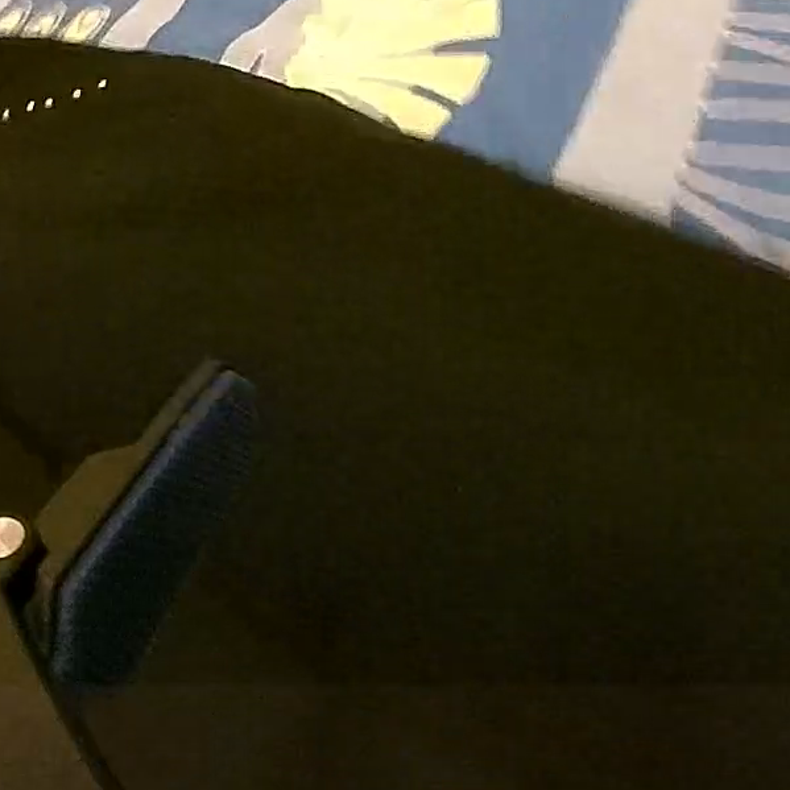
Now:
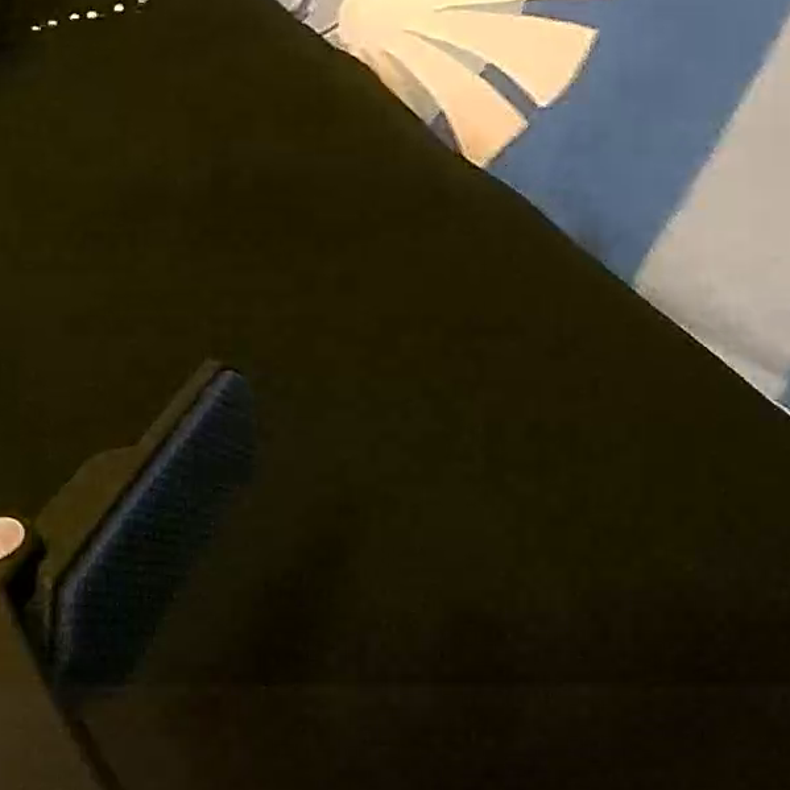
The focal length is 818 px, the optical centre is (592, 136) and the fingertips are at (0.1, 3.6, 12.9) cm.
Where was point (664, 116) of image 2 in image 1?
[546, 96]
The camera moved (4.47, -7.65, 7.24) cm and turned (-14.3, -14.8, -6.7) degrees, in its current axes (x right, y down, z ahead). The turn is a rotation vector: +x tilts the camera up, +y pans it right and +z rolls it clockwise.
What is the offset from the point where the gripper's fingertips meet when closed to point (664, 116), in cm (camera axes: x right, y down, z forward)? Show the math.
Same point in image 1: (546, 96)
Lens distortion: small
Corrected for the turn = (546, 96) rotated by (14.3, 14.8, 6.7) degrees = (781, -112)
Disparity in y = -112 - 116 = -228 px
Pixels from centre = -112 - 136 = -248 px
Depth = (focal length * move down - pixels from centre * move ahead) / disparity = (818 * (-7.65) - (-248) * 7.24) / (-228) = (-6257.7 - (-1795.52)) / (-228) = -4462.18 / (-228) = 19.6 cm
Right of the camera = (x - centre x) * depth / focal length = (664 - 592) * 19.6 / 818 = 1.7 cm
Down from the camera = (y - centre y) * depth / focal length = (116 - 136) * 19.6 / 818 = -0.5 cm
From the fingertips = (right, down, depth) - fingertips = (1.7, -0.5, 19.6) - (0.1, 3.6, 12.9) = (1.6, -4.1, 6.7) cm
Is that point where the fingertips would close? no
